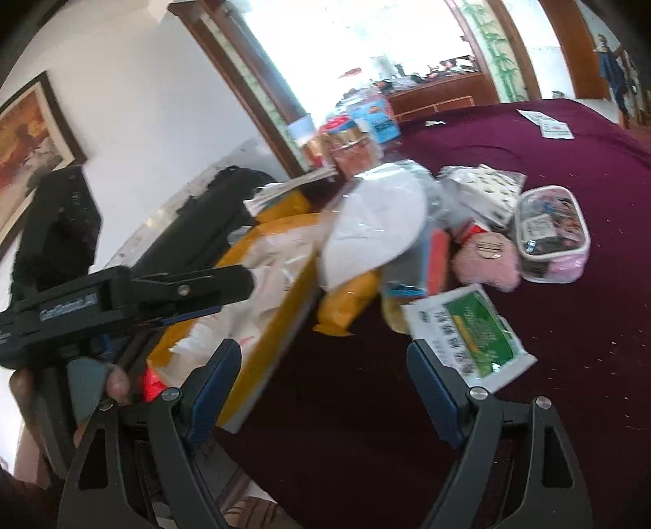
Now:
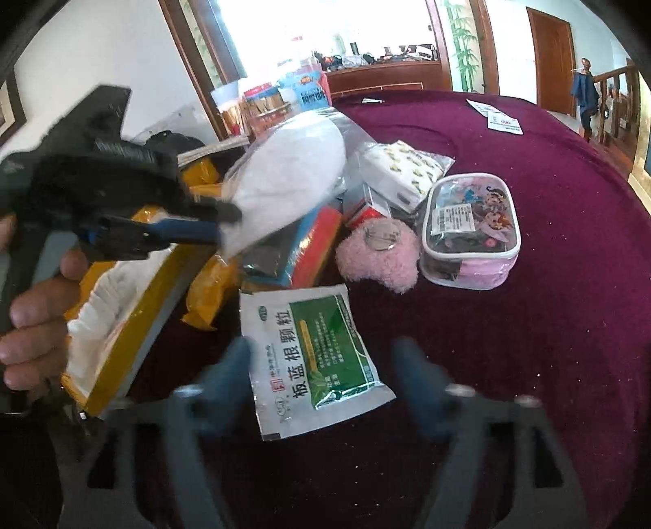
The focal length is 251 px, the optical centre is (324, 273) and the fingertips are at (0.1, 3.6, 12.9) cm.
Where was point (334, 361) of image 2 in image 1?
[488, 340]
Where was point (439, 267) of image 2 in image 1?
[533, 267]
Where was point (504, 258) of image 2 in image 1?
[580, 254]
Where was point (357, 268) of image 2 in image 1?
[474, 275]
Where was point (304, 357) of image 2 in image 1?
[465, 343]
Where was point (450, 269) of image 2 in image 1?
[542, 268]
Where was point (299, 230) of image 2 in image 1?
[424, 249]
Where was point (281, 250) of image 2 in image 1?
[415, 268]
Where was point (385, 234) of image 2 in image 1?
[491, 245]
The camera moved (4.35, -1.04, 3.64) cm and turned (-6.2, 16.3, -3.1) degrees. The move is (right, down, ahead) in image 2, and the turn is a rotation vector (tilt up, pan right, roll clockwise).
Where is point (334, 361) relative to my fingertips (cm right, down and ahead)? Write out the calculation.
In image 1: (488, 340)
Lens distortion: too large to triangulate
Estimated depth ≈ 12.4 cm
Right of the camera ≈ 0.5 cm
Down from the camera ≈ 4.5 cm
Offset = (right, down, depth) - fingertips = (0.5, 4.5, 12.4) - (0.1, 3.6, 12.9) = (0.4, 0.9, -0.5) cm
Would the fingertips close on that exact spot? yes
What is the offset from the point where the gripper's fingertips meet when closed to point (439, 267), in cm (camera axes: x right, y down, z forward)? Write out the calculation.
In image 1: (533, 267)
Lens distortion: too large to triangulate
Estimated depth ≈ 14.2 cm
Right of the camera ≈ 7.0 cm
Down from the camera ≈ -0.4 cm
Offset = (right, down, depth) - fingertips = (7.0, -0.4, 14.2) - (0.1, 3.6, 12.9) = (6.9, -4.0, 1.3) cm
Would the fingertips close on that exact spot? no
